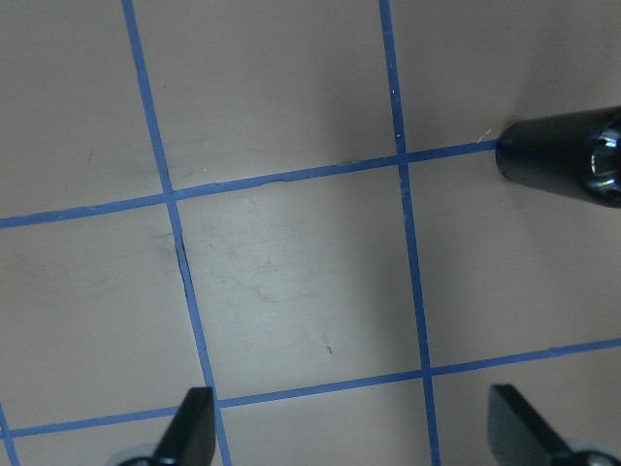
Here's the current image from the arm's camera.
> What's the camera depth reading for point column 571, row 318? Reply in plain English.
Measured from the camera, point column 571, row 318 is 49.5 cm away.
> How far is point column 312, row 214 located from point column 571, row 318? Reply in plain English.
The real-world distance between point column 312, row 214 and point column 571, row 318 is approximately 30.8 cm.
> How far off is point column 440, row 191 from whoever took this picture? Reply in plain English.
The z-distance from the camera to point column 440, row 191 is 46.5 cm.
